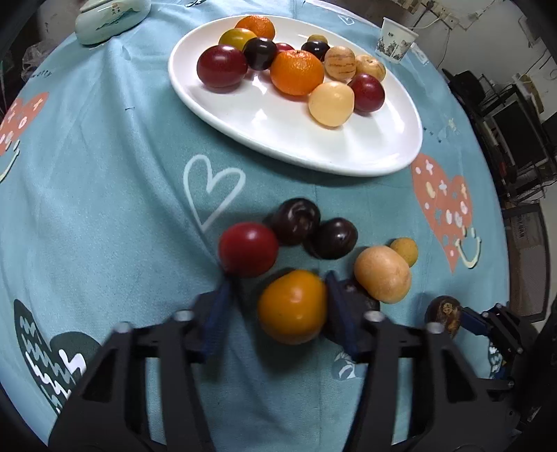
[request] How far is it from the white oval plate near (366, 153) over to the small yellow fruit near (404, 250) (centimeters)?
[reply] 8.6 centimeters
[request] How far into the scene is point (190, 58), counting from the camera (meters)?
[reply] 0.136 meters
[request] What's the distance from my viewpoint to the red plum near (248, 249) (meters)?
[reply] 0.100 meters
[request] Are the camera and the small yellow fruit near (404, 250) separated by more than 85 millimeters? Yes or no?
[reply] Yes
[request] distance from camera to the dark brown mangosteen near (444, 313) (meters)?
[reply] 0.116 meters
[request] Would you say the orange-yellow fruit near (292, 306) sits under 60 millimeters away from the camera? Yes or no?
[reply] No
